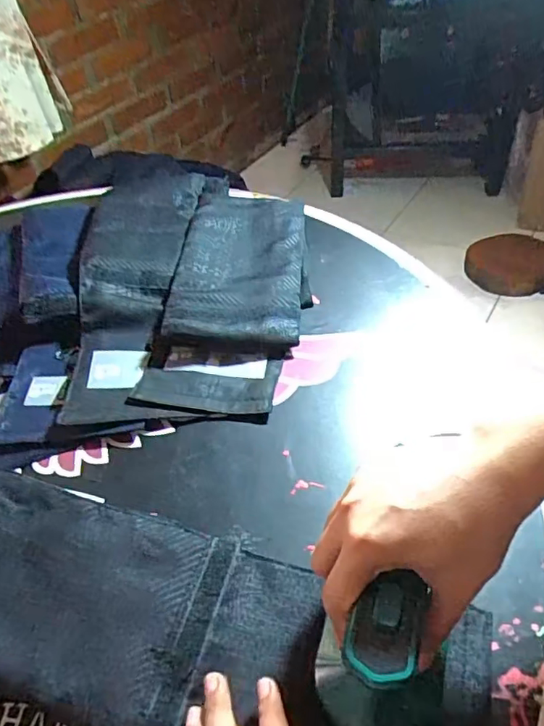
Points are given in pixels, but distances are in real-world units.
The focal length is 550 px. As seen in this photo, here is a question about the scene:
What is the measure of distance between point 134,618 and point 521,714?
25.7 cm

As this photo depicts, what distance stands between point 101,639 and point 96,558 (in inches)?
2.37

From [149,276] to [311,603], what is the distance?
398 millimetres

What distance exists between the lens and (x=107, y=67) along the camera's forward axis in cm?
152.0

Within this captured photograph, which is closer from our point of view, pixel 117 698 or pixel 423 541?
pixel 423 541

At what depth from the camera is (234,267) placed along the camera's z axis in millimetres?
641

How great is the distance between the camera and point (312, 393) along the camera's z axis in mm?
535

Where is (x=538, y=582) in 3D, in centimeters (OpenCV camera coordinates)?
(19.0, 15.6, 39.0)

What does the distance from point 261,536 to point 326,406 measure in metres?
0.145

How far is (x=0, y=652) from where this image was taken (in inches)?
14.72

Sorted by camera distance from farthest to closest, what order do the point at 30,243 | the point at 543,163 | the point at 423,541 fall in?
the point at 543,163
the point at 30,243
the point at 423,541

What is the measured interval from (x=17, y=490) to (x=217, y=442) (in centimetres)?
17.2

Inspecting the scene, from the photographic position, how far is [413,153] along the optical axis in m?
1.750

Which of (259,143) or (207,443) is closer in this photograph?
(207,443)

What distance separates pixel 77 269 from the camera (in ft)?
2.069

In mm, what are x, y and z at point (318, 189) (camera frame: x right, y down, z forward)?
(159, -596, 1882)

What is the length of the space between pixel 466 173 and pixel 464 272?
18.74 inches

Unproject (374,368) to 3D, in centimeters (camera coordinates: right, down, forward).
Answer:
(10.5, 0.6, 55.9)

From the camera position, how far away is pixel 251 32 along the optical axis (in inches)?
64.01

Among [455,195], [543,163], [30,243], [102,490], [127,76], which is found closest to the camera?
[102,490]

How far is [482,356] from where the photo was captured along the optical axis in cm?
130.8

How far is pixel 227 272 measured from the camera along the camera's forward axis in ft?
2.085

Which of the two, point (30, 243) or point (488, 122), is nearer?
point (30, 243)
